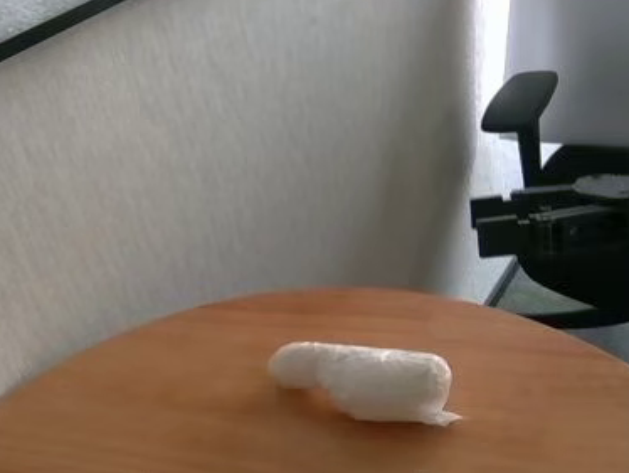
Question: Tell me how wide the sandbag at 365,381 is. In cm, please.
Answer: roughly 4.7 centimeters

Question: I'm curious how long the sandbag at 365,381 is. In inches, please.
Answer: Estimated 4.9 inches.

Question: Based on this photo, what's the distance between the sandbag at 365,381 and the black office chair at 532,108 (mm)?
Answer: The distance is about 888 millimeters.

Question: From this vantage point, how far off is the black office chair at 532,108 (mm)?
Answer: Around 1102 millimeters.

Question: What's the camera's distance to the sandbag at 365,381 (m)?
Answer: I'd say 0.418 meters.

